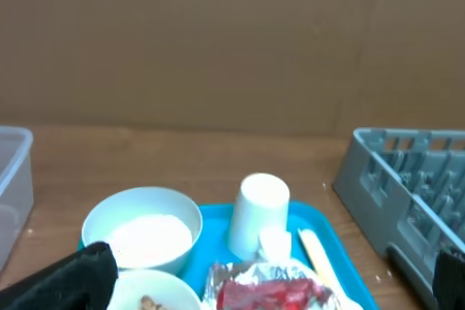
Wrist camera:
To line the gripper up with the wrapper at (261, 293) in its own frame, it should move 1.2 cm left and 17.4 cm down.
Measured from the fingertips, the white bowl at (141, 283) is 25.9 cm away.
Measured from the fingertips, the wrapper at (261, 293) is 21.9 cm away.
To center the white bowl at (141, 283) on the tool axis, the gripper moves 12.2 cm left and 17.7 cm down.
